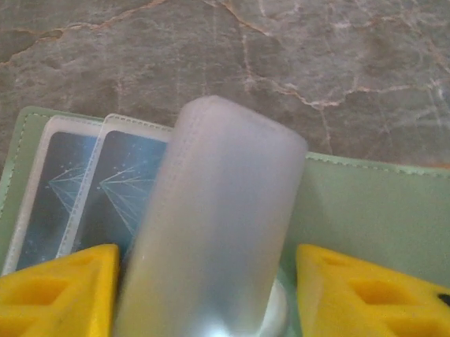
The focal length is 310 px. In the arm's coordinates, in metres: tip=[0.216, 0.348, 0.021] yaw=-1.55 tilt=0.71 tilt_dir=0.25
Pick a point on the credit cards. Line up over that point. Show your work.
Credit cards: pixel (71, 190)
Spot straight below the gripper: (208, 261)
Error right in the image ~ -0.053 m
Error up in the image ~ 0.022 m
Image right, in the arm's axes = (cos(yaw), sin(yaw)) = (cos(-1.55), sin(-1.55)) = (0.021, -1.000)
Image up, in the arm's axes = (-sin(yaw), cos(yaw)) = (1.000, 0.021)
Move = error right * image right + error up * image up = -0.053 * (0.021, -1.000) + 0.022 * (1.000, 0.021) = (0.021, 0.053) m
Goal = tip + move = (0.216, 0.348) + (0.021, 0.053) = (0.237, 0.401) m
Length of the move = sqrt(0.021**2 + 0.053**2) = 0.057 m
Already lined up (within 0.02 m)? 0.057 >= 0.02, so no
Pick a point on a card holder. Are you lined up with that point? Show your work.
Card holder: pixel (377, 211)
Spot straight below the gripper: (208, 261)
Error right in the image ~ 0.052 m
Error up in the image ~ 0.014 m
Image right, in the arm's axes = (cos(yaw), sin(yaw)) = (cos(-1.55), sin(-1.55)) = (0.021, -1.000)
Image up, in the arm's axes = (-sin(yaw), cos(yaw)) = (1.000, 0.021)
Move = error right * image right + error up * image up = 0.052 * (0.021, -1.000) + 0.014 * (1.000, 0.021) = (0.015, -0.052) m
Goal = tip + move = (0.216, 0.348) + (0.015, -0.052) = (0.231, 0.296) m
Length of the move = sqrt(0.015**2 + (-0.052)**2) = 0.054 m
Lined up (within 0.02 m)? 0.054 >= 0.02, so no
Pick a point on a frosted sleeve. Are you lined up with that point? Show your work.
Frosted sleeve: pixel (220, 211)
Spot straight below the gripper: (208, 261)
Error right in the image ~ 0.006 m
Error up in the image ~ 0.014 m
Image right, in the arm's axes = (cos(yaw), sin(yaw)) = (cos(-1.55), sin(-1.55)) = (0.021, -1.000)
Image up, in the arm's axes = (-sin(yaw), cos(yaw)) = (1.000, 0.021)
Move = error right * image right + error up * image up = 0.006 * (0.021, -1.000) + 0.014 * (1.000, 0.021) = (0.014, -0.006) m
Goal = tip + move = (0.216, 0.348) + (0.014, -0.006) = (0.230, 0.342) m
Length of the move = sqrt(0.014**2 + (-0.006)**2) = 0.015 m
Lined up (within 0.02 m)? 0.015 < 0.02, so yes
